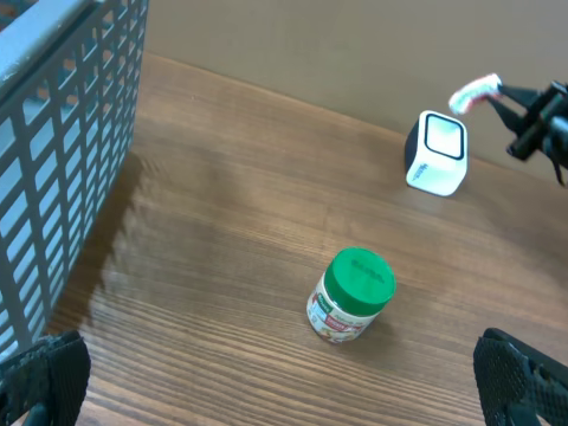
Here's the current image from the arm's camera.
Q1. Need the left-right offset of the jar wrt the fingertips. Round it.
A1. 0.06 m to the right

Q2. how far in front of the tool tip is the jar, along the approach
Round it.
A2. about 0.22 m

